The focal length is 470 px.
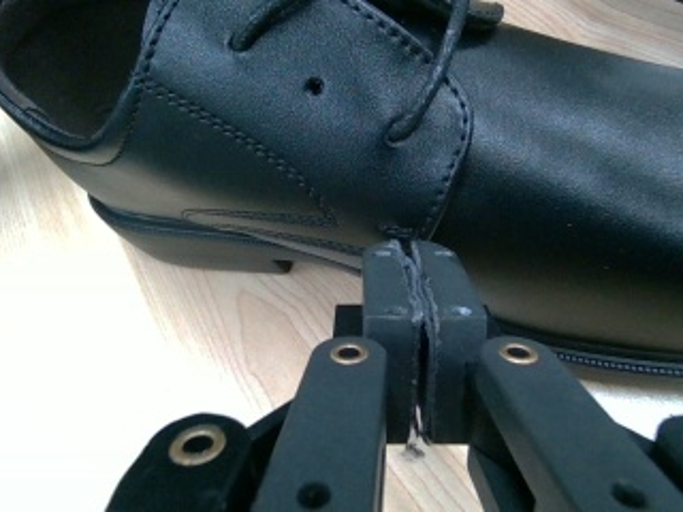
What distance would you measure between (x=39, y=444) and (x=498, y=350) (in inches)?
7.59

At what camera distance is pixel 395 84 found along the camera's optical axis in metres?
0.09

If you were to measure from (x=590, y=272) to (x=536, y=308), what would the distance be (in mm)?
18

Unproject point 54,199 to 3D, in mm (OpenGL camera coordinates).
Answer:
(-156, 31, -260)

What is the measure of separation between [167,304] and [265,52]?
0.410ft

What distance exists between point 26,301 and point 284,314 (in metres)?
0.14

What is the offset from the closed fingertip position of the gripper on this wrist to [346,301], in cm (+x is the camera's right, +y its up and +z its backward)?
(-1.3, -1.1, -6.0)

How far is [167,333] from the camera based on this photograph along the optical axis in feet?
0.63

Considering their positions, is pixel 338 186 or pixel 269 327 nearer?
pixel 338 186

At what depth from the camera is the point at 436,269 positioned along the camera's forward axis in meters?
0.09

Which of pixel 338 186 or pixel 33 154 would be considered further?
pixel 33 154

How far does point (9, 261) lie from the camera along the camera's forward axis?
248 mm

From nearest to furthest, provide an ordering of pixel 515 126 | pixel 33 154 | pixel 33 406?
pixel 515 126 < pixel 33 406 < pixel 33 154

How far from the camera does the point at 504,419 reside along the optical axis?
62 mm

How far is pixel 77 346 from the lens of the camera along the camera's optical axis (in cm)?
20.5

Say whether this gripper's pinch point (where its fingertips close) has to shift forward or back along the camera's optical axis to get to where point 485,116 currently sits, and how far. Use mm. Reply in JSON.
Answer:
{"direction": "back", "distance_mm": 19}

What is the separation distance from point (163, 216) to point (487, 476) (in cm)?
13.4

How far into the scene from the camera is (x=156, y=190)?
5.56 inches

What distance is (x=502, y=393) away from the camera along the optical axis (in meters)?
0.06

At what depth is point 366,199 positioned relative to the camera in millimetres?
97

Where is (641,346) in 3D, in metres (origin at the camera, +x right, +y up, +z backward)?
(0.072, -0.022, -0.106)

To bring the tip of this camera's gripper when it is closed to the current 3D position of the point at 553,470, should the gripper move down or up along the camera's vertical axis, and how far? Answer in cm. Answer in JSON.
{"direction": "down", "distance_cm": 1.7}

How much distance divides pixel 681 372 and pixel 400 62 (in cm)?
9.6

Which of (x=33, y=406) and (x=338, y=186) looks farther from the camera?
(x=33, y=406)

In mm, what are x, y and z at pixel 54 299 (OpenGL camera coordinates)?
(-133, -20, -223)

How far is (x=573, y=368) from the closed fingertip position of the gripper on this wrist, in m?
0.05

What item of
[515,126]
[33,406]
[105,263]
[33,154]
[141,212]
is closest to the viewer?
[515,126]
